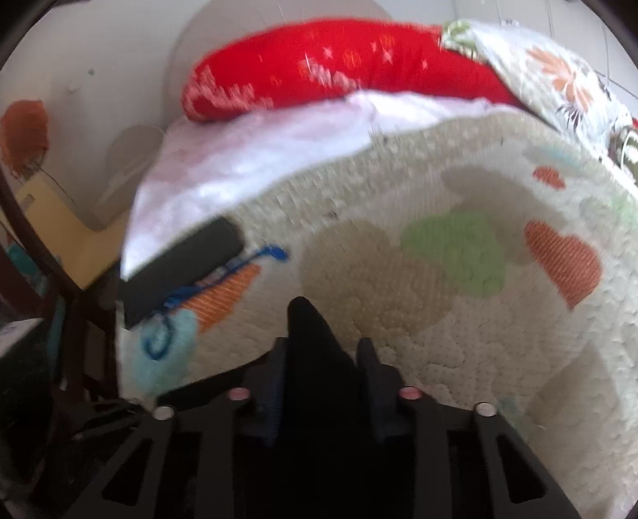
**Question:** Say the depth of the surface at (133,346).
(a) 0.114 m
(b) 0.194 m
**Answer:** b

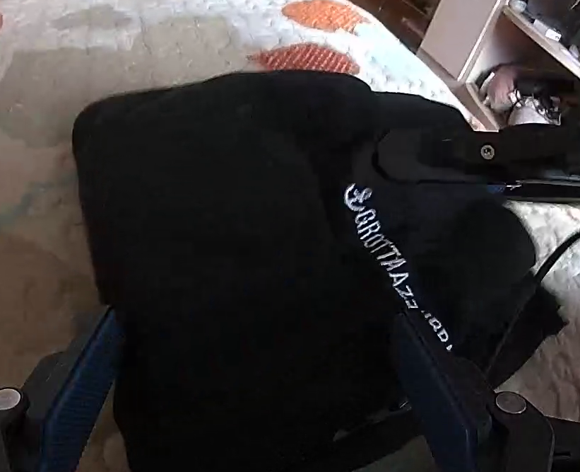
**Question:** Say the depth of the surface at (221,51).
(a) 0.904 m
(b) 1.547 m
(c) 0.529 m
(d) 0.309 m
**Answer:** d

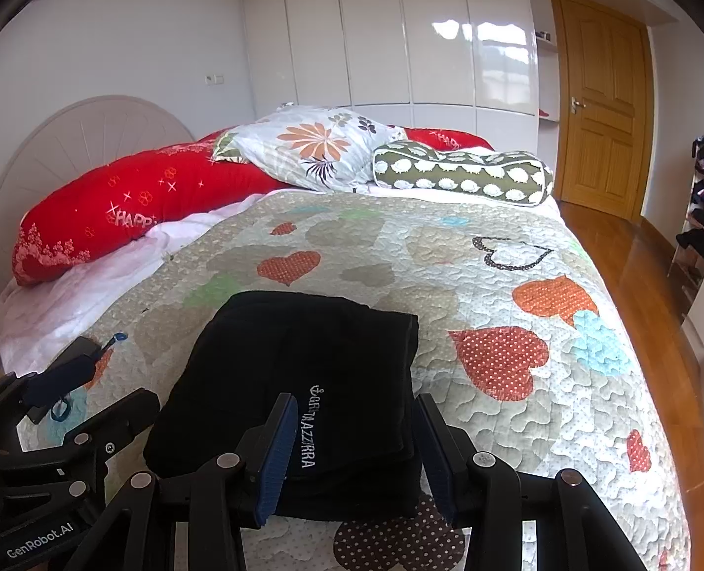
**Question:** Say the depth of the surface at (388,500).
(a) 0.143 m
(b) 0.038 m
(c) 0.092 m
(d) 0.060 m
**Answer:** a

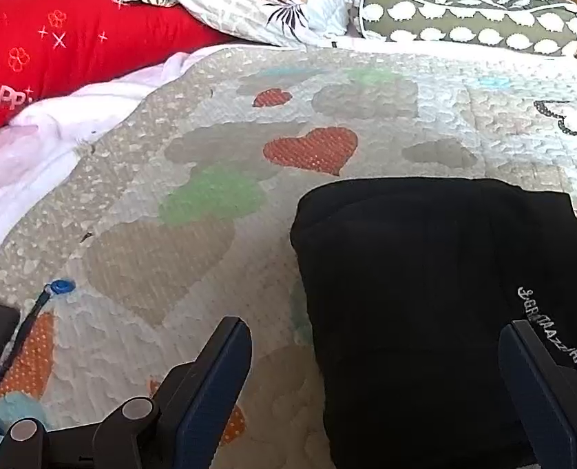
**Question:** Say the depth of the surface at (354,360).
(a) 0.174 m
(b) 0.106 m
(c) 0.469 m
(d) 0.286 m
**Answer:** a

